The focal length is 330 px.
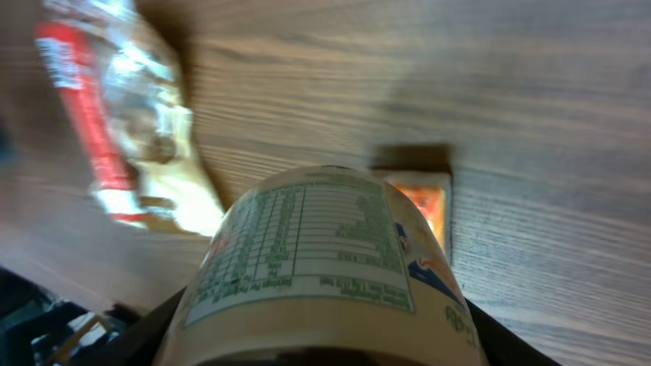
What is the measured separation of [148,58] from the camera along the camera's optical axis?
230 millimetres

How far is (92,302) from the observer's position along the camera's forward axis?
54.0 centimetres

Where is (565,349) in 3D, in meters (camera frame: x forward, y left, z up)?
(0.211, -0.156, -0.108)

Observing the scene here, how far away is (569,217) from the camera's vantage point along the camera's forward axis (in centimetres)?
17.9

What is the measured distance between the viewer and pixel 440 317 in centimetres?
5.6

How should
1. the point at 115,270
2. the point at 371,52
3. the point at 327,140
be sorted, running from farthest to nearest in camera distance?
the point at 115,270, the point at 327,140, the point at 371,52

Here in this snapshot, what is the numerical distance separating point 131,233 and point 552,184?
0.42m

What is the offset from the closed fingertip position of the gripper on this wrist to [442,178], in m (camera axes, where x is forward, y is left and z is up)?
(0.099, -0.071, 0.037)

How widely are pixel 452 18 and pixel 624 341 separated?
21.0cm

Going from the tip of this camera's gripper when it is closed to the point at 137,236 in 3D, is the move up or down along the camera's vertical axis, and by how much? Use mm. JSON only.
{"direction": "down", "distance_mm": 30}

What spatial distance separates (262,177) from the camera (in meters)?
0.27

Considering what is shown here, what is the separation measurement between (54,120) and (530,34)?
1.481 ft

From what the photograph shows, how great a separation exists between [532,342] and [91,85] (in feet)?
1.18

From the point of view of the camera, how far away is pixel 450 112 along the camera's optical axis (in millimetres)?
185

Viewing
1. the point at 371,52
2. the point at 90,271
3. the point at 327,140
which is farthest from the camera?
the point at 90,271

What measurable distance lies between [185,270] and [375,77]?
30.5 centimetres

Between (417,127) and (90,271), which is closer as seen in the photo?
(417,127)

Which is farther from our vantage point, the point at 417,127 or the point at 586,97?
the point at 417,127

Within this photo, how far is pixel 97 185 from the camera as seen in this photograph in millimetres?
382

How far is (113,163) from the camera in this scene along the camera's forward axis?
272 mm

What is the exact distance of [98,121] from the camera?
255 mm

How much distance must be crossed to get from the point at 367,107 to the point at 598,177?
127 millimetres

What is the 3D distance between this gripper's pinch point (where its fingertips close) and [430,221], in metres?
0.11

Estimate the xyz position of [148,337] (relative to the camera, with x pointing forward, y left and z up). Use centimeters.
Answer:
(6.4, 3.4, -3.0)

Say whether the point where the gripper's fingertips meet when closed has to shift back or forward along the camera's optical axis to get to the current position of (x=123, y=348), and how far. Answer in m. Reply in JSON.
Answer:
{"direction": "back", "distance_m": 0.035}

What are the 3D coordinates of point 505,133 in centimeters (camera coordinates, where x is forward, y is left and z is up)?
(17.7, -9.8, 2.6)

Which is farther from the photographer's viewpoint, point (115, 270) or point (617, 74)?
point (115, 270)
